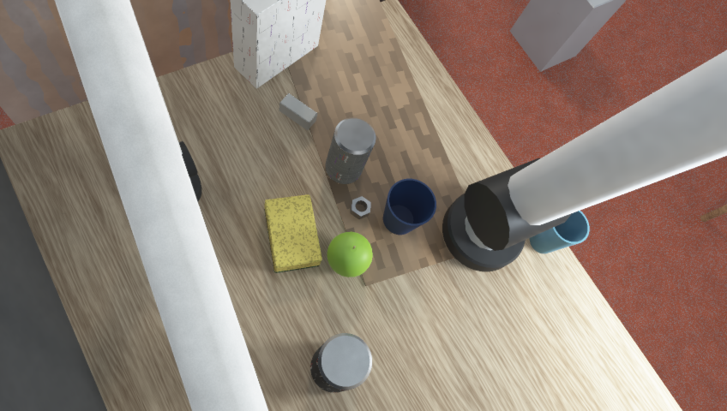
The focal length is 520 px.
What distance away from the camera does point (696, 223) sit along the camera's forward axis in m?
2.07

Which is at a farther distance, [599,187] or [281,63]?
[281,63]

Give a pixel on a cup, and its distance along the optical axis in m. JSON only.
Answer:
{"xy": [567, 230], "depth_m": 0.914}

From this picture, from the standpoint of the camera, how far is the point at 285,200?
0.84m

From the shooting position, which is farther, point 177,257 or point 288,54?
point 288,54

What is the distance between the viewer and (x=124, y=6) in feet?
1.04

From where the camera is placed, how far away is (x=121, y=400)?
0.73 metres

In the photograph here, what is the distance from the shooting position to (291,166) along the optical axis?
90.9 cm

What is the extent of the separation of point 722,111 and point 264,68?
27.26 inches

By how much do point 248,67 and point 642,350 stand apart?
1670 mm

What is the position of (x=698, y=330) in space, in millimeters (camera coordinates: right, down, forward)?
(1218, 457, 1898)

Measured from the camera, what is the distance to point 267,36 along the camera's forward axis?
2.751 feet

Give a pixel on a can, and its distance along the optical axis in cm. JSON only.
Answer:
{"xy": [350, 150], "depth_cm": 80.1}

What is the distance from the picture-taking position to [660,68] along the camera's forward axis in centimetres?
235.2

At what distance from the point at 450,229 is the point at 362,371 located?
298 mm

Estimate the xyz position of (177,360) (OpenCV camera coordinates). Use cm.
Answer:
(-10.9, 9.1, 30.5)

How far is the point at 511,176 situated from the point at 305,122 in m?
0.37

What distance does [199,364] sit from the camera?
0.971 ft

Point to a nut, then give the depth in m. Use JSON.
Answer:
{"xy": [362, 202], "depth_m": 0.896}

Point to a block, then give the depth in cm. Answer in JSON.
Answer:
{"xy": [297, 111], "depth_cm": 91.4}
